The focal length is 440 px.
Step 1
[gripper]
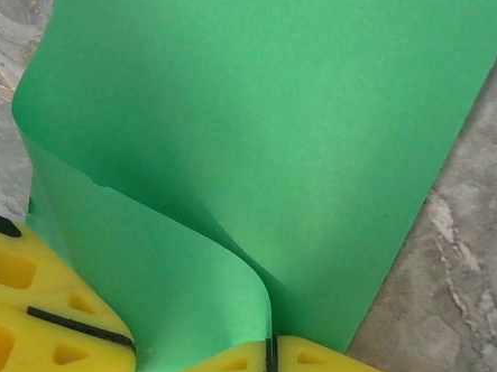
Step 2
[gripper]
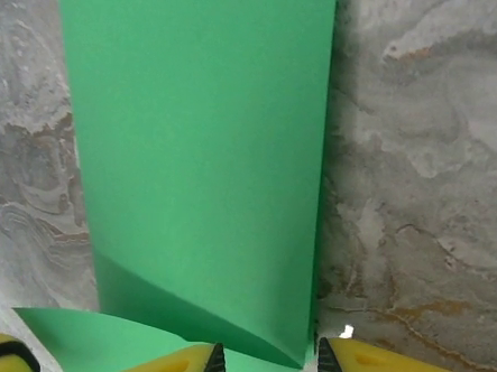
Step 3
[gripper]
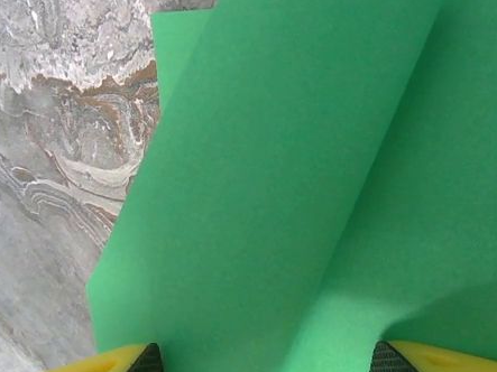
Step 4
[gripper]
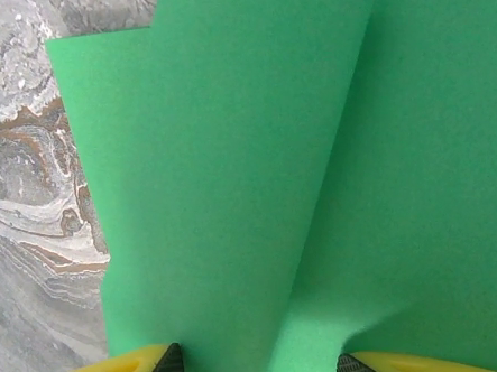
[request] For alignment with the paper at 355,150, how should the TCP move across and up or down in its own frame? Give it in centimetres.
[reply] right 1.3 cm, then up 4.8 cm
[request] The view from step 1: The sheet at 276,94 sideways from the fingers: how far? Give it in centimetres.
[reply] right 0.1 cm
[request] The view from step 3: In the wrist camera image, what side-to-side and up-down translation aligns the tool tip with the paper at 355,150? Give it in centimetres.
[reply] right 1.4 cm, then up 4.7 cm
